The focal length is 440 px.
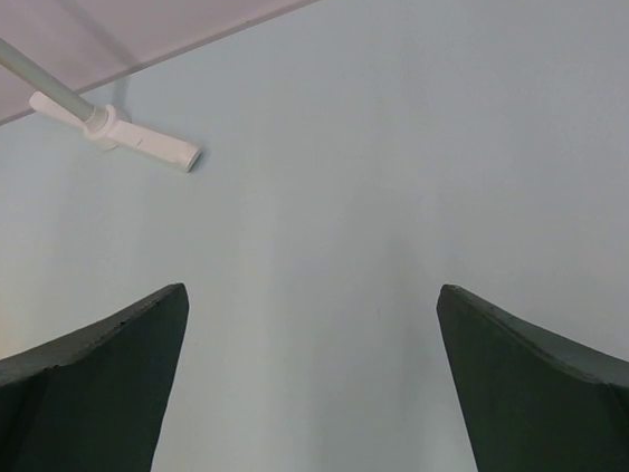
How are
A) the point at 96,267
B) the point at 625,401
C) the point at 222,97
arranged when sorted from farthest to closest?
the point at 222,97 > the point at 96,267 > the point at 625,401

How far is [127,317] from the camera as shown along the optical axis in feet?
0.35

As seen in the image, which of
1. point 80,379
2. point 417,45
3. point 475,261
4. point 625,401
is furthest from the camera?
point 417,45

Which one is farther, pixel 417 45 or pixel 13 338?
pixel 13 338

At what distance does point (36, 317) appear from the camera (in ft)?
1.66

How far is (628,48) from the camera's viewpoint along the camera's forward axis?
1.236ft

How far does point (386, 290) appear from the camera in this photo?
364 mm

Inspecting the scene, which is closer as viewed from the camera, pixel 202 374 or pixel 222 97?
pixel 202 374

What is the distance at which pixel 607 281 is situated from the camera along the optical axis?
307 millimetres

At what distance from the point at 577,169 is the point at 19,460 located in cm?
39.1

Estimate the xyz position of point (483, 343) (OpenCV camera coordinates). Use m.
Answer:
(0.043, 0.028, 0.112)

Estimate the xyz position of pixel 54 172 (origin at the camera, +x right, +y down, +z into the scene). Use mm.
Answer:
(-366, -90, 612)

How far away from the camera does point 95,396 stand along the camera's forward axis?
88 millimetres

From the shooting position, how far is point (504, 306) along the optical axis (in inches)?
12.83

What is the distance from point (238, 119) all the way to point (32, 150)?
1.195ft

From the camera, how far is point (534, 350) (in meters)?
0.09

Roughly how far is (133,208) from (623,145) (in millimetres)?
495

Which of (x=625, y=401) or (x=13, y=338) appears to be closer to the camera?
(x=625, y=401)

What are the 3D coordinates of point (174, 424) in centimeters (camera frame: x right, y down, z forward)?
(-12.4, 16.8, 38.4)

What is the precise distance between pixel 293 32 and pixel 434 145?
10.31 inches

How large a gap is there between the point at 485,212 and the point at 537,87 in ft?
0.43

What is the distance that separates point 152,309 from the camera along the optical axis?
117 mm

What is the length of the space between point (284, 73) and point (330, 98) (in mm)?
83
